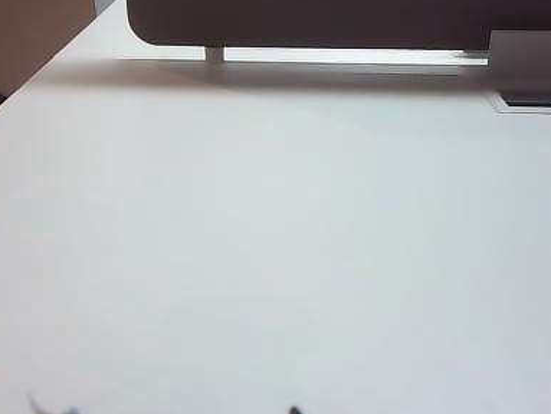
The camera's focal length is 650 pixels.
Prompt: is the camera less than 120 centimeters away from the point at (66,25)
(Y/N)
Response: N

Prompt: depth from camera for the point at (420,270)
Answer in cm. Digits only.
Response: 41.7

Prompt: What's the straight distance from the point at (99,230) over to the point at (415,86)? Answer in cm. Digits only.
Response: 41.4

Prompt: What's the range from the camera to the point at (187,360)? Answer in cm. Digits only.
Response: 34.2

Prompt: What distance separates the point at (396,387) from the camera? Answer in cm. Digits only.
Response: 32.9

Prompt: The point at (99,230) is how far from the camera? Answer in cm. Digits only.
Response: 45.1

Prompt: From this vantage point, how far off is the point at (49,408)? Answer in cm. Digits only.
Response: 31.2

